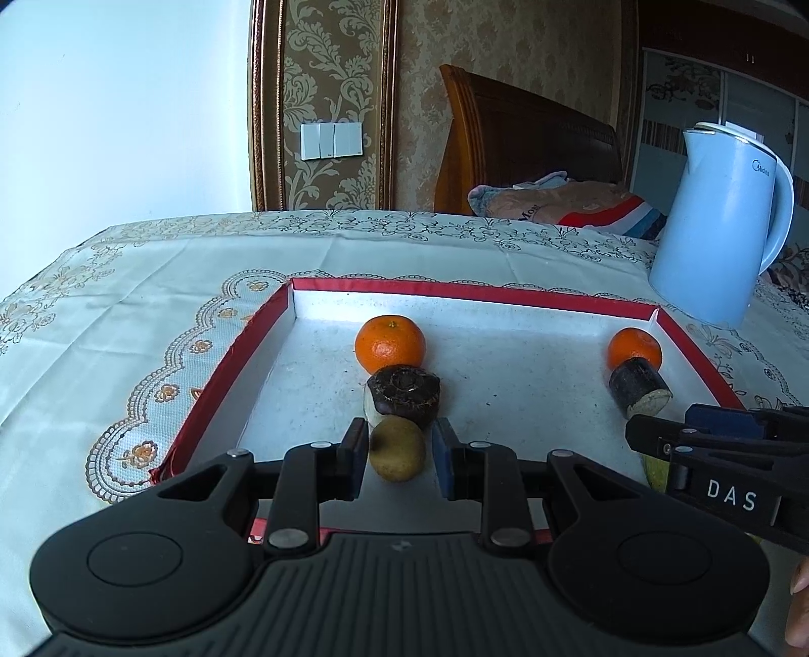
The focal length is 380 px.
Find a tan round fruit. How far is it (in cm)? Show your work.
Pixel: (397, 448)
Opposite edges: (395, 482), (399, 417)
Size in pixels = √((399 − 395)² + (482 − 417)²) = 65 px
True size ≈ 3.0 cm
Depth = focal length × true size ÷ size in pixels = 380 × 3.0 ÷ 65 = 17.5 cm
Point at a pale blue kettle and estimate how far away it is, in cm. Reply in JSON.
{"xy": [709, 261], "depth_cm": 31.8}
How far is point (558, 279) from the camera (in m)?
0.391
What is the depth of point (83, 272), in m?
0.373
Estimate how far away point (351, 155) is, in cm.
88.5
